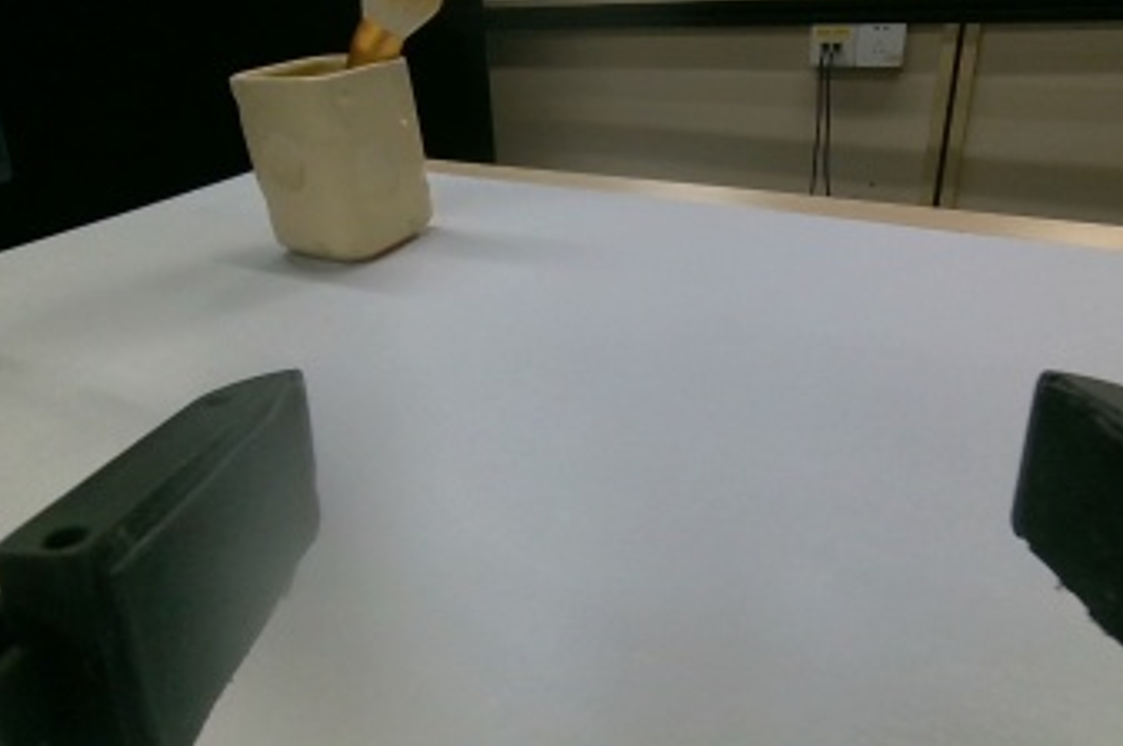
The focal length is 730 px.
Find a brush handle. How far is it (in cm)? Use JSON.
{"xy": [378, 44], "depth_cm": 41.7}
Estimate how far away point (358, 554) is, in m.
0.218
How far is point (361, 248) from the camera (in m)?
0.427
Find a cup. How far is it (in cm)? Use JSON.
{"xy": [328, 114], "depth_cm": 38.8}
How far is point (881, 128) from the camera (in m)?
1.424
